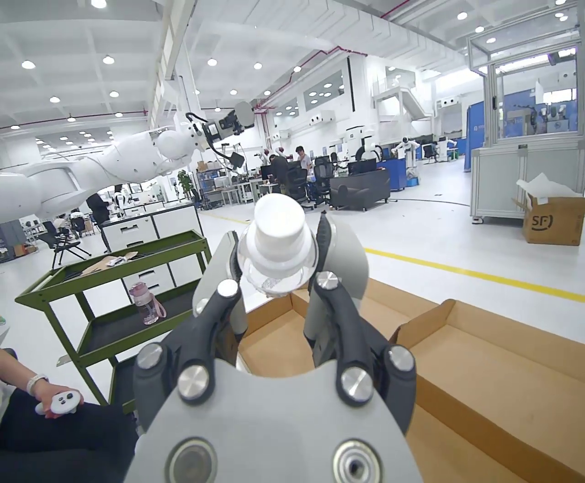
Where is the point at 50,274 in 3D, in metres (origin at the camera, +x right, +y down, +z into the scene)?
(-1.098, 0.202, 0.958)

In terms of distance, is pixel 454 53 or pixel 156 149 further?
pixel 454 53

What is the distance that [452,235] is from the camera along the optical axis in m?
2.12

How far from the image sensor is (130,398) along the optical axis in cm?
99.0

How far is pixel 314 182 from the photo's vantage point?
452.5 centimetres

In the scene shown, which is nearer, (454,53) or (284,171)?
(284,171)

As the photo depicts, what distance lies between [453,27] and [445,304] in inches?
269.74

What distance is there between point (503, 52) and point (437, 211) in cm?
176.2

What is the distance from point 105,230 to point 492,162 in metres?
3.39

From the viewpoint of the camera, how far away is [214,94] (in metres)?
6.39

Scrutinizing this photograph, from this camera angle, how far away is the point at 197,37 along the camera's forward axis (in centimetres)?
382.9

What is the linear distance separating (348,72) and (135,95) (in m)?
5.97

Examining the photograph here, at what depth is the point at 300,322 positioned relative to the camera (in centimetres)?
60.6

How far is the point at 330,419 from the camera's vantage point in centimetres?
5.1

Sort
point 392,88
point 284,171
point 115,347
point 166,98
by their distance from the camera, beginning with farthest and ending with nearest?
point 392,88 → point 166,98 → point 284,171 → point 115,347

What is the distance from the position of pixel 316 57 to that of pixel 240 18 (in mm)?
2820

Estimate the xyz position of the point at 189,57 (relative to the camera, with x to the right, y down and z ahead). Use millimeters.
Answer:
(-2020, -3708, 4483)

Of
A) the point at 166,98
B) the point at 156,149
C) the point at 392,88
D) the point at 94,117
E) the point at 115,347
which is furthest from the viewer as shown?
the point at 94,117

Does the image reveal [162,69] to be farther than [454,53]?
No

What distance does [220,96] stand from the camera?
6554 millimetres

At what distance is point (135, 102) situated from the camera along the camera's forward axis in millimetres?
6137

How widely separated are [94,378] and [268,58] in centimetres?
640.2

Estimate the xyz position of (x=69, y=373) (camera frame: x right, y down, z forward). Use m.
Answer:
(-1.499, 0.995, 1.395)
